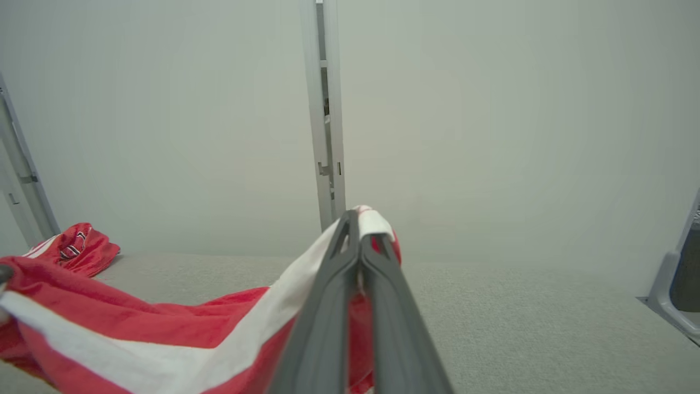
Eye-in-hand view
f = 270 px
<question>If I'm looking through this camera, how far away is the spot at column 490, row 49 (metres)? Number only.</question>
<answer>0.618</answer>
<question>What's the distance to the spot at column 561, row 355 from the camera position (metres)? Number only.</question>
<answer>0.297</answer>
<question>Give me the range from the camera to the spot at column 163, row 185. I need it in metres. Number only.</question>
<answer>0.821</answer>
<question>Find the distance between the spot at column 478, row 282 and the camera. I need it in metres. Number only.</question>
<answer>0.436</answer>
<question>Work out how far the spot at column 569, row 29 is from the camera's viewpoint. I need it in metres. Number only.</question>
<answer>0.587</answer>
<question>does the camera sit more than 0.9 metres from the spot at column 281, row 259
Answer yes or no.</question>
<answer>No.</answer>
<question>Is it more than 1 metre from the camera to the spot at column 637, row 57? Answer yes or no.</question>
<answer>No.</answer>
